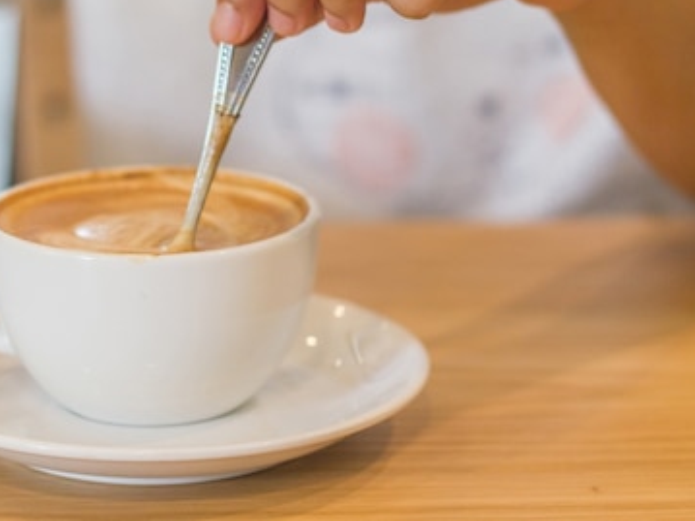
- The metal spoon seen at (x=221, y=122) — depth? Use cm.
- about 70.7 cm
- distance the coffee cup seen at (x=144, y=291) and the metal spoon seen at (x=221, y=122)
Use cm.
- about 7.3 cm
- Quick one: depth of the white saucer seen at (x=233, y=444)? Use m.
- about 0.652 m
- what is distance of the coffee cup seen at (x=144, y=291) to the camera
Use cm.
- about 65.5 cm
